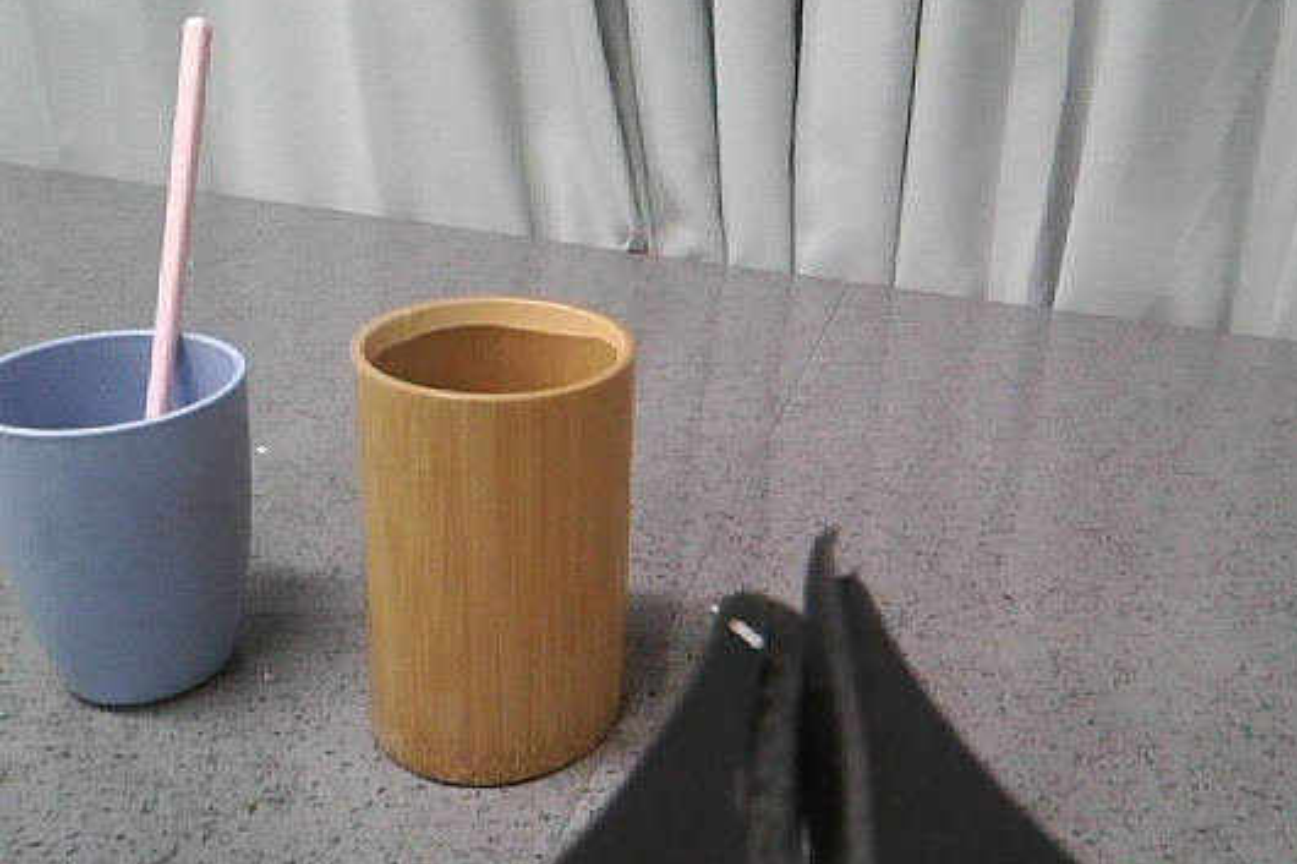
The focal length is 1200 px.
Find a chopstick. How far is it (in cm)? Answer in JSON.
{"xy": [174, 216], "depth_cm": 38.1}
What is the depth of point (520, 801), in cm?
36.4
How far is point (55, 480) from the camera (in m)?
0.344
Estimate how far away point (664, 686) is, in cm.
41.9
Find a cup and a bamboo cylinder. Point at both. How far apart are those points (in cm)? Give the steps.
Cup: at (118, 510), depth ≈ 35.5 cm
Bamboo cylinder: at (495, 539), depth ≈ 33.8 cm
Difference in the image plane ≈ 11.3 cm
Depth difference = 35.5 - 33.8 = 1.7 cm
Straight-line distance = sqrt(difference in the image plane^2 + depth difference^2) = sqrt(11.3^2 + 1.7^2) = 11.4 cm
